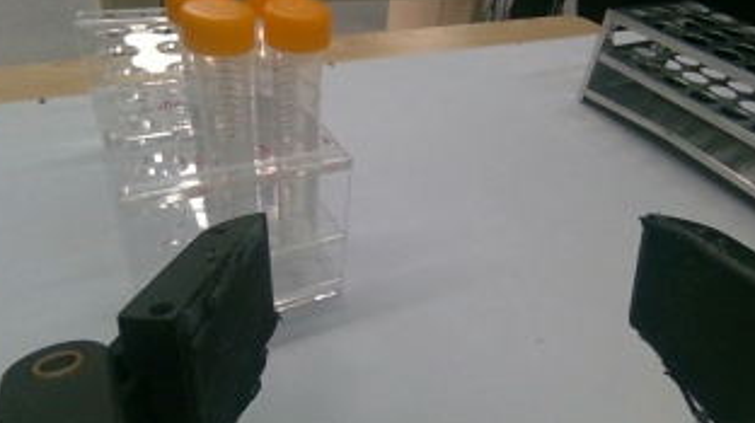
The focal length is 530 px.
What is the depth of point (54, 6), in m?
2.093
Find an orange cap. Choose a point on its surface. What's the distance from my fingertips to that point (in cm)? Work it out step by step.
Where the fingertips would meet: at (445, 248), depth ≈ 11.2 cm
Orange cap: at (216, 15), depth ≈ 15.0 cm
Ahead = object depth − fingertip depth = 15.0 − 11.2 = 3.8 cm
Right of the fingertips ≈ -6.2 cm
Down from the fingertips ≈ -6.6 cm
Straight-line distance = √(ahead² + right² + down²) = √(3.8² + (-6.2)² + (-6.6)²) = 9.8 cm
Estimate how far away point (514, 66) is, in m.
0.462
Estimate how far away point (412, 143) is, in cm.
34.2
